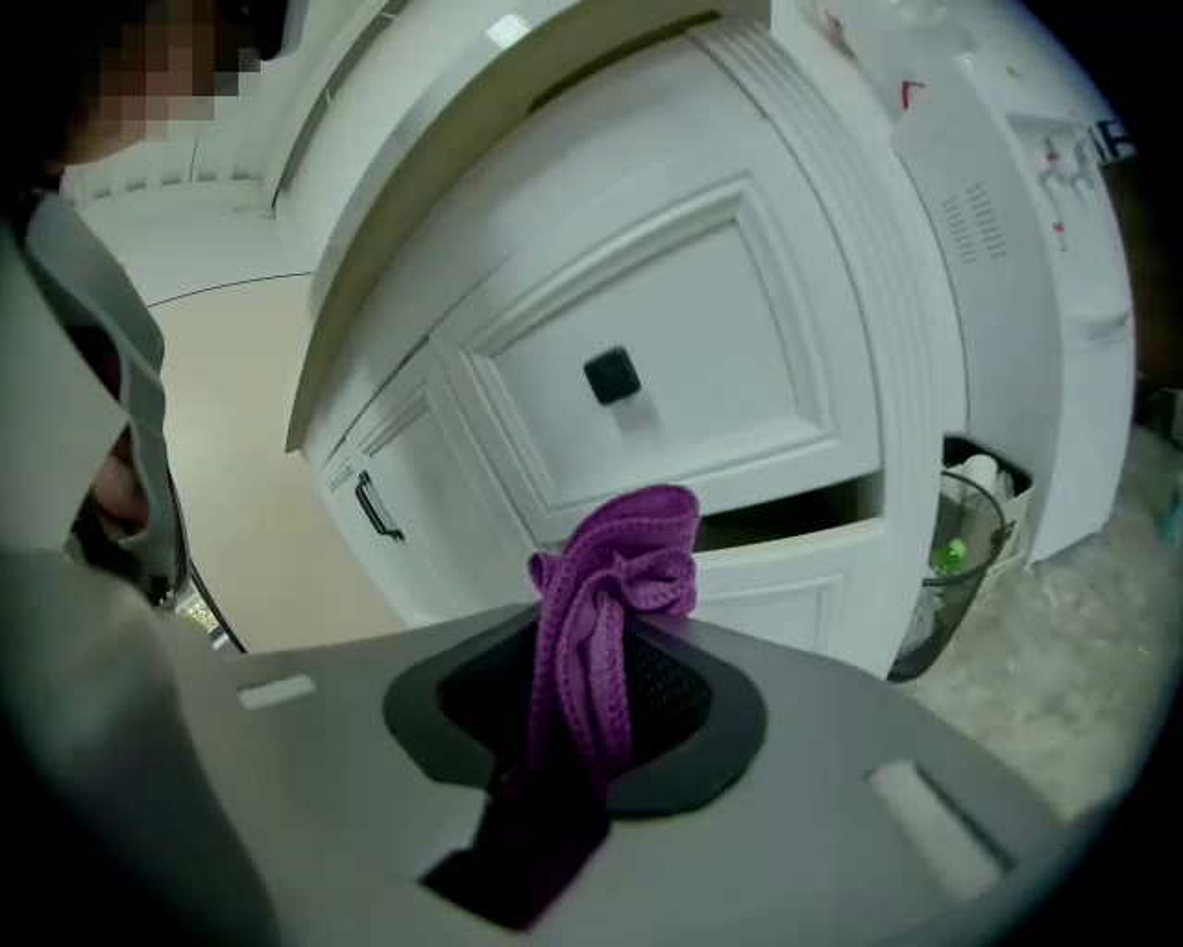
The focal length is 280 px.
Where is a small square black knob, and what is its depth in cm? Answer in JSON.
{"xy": [610, 372], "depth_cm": 16.7}
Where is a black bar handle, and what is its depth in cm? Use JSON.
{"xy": [363, 481], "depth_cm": 38.8}
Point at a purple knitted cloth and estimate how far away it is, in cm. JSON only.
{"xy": [625, 561], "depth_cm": 9.7}
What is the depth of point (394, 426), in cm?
30.0
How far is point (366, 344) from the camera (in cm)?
26.5
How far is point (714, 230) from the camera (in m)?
0.12
